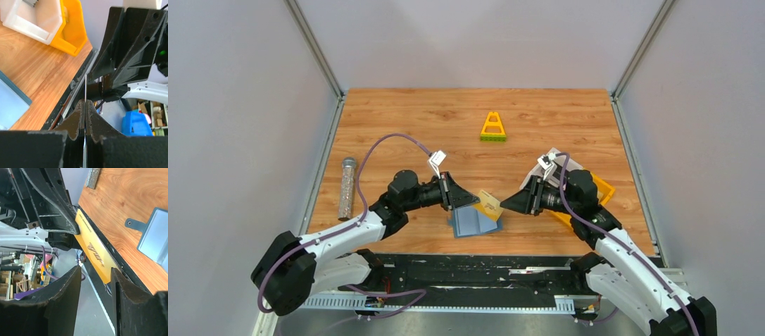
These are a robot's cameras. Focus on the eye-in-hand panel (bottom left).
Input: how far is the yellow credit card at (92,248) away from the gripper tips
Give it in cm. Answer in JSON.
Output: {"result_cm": 4}
